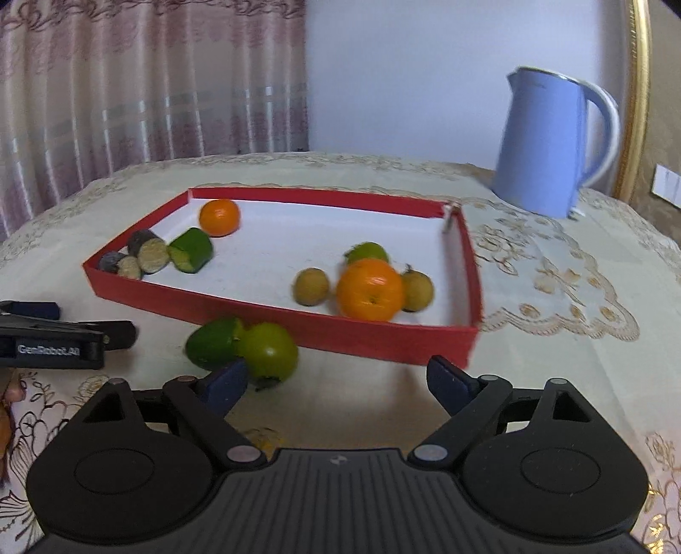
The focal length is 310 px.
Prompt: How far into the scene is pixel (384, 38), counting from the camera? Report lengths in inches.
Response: 35.4 inches

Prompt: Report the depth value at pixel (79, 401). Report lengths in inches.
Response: 5.4 inches

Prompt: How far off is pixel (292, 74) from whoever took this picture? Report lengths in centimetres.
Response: 113.5 centimetres

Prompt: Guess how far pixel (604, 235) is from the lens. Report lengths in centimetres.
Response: 35.8 centimetres

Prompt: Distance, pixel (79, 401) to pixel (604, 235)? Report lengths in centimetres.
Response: 62.4 centimetres

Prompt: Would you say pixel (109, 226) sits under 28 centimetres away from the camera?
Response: no

